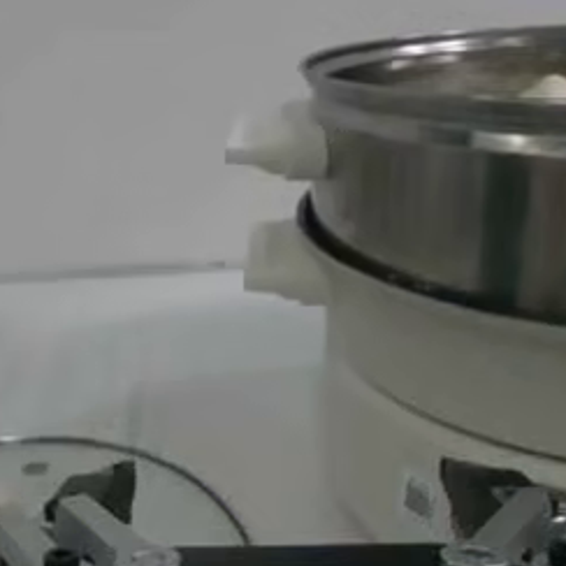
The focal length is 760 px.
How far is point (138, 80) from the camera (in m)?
0.670
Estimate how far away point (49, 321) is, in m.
0.642
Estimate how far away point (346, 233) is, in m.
0.325
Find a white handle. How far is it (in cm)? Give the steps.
Location: (277, 140)
Endpoints: (228, 140), (325, 140)
Span in pixels = 325 - 228 = 97 px
Real span ~ 4.4 cm
Distance from the camera = focal length * real span / span in pixels = 760 * 4.4 / 97 = 34.5 cm
